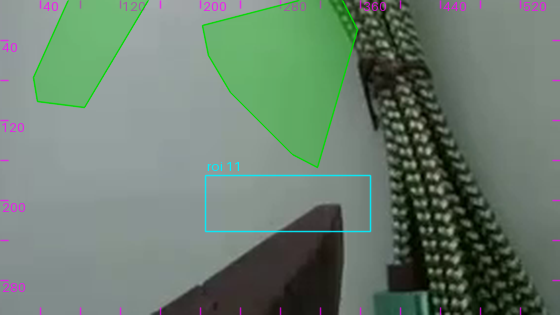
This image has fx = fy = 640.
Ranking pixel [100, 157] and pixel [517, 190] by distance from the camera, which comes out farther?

pixel [100, 157]

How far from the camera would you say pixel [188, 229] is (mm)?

163

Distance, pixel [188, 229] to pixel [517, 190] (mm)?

80

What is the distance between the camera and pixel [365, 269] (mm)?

146

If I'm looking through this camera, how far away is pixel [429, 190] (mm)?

134

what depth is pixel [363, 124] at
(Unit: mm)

152

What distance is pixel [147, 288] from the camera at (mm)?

164

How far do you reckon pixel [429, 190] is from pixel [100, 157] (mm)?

87

